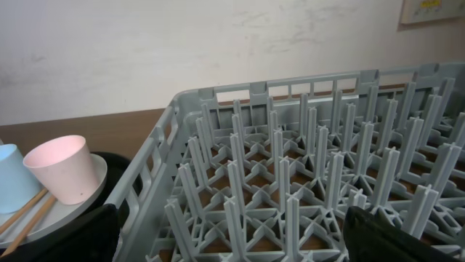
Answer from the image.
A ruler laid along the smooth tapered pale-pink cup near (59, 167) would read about 10 centimetres.
